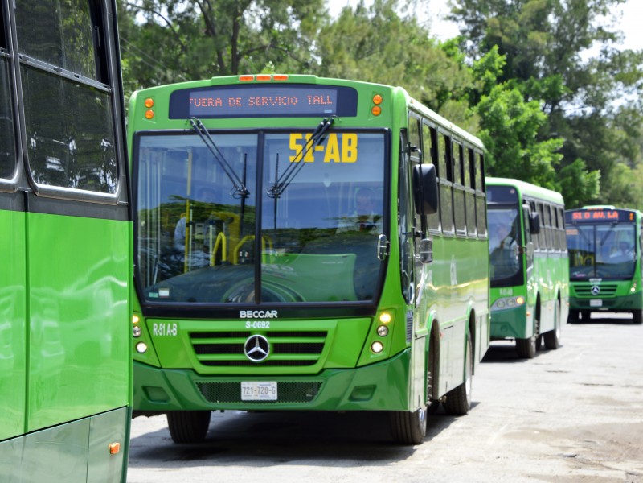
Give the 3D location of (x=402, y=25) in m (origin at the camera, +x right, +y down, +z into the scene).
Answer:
(2.36, -6.30, 38.84)

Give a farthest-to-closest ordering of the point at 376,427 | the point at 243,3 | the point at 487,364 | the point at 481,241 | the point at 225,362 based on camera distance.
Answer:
the point at 243,3, the point at 487,364, the point at 481,241, the point at 376,427, the point at 225,362

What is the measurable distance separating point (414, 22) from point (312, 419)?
2906 centimetres

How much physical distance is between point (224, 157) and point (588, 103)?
175ft

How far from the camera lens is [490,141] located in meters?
51.3

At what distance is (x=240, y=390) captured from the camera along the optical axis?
1085 cm

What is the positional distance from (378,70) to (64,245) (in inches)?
1202

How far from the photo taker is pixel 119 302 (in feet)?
21.2

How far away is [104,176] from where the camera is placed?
251 inches

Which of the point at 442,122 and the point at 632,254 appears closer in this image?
the point at 442,122

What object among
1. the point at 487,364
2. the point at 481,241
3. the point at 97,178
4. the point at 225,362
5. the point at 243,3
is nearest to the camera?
the point at 97,178

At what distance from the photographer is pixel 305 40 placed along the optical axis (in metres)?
35.7

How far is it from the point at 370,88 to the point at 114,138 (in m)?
4.83

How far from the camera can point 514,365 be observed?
2158cm

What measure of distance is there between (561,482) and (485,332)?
6.81 m

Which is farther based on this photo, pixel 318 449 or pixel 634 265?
pixel 634 265

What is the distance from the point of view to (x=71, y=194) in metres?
5.89

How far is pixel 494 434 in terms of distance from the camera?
1272 cm

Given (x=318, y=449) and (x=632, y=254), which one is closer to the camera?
(x=318, y=449)

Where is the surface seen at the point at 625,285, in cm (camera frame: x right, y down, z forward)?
(832, 120, 3638)

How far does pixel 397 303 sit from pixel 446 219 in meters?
2.74

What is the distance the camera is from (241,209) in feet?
36.0

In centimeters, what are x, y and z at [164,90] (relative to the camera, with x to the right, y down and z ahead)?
(-135, -129, 1139)
